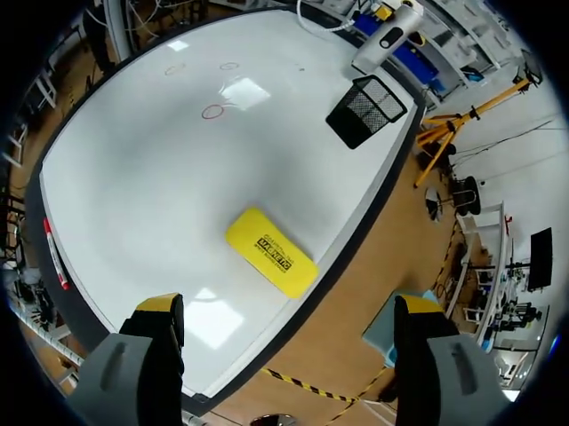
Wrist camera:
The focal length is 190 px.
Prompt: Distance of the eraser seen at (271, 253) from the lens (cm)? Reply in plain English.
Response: The camera is 19.8cm from the eraser seen at (271, 253).

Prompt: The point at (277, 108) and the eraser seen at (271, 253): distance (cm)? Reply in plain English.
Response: Roughly 21.8cm.

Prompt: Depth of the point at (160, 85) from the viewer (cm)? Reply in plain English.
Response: Roughly 20.8cm.

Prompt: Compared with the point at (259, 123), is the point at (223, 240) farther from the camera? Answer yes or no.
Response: no

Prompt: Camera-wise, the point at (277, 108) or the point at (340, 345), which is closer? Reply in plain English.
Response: It's the point at (277, 108).

